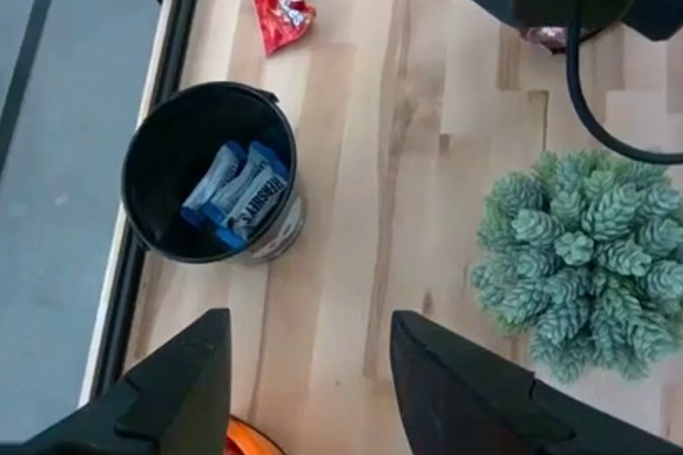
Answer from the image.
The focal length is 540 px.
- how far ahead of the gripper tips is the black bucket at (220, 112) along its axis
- approx. 15.0 in
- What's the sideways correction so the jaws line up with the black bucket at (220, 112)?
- left by 2.0 in
